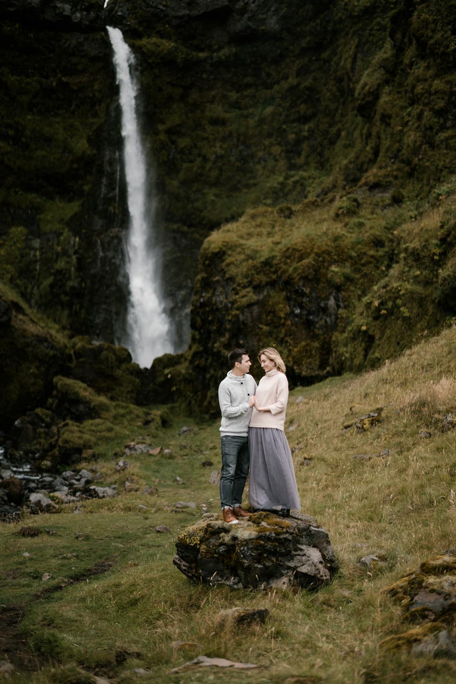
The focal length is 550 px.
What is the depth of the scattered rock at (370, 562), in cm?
703.1
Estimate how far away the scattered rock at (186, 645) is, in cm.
547.7
